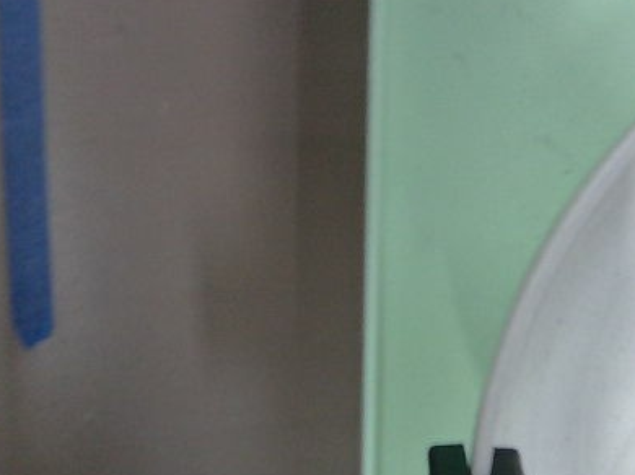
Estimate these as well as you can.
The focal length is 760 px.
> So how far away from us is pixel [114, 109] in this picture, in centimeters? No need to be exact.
21 centimeters
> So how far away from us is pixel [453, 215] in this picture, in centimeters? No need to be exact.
23 centimeters
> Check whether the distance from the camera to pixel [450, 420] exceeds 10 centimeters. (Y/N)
Y
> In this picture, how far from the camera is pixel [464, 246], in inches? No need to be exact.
9 inches
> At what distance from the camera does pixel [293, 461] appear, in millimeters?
230 millimeters
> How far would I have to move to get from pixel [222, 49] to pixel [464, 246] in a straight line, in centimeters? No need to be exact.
9 centimeters
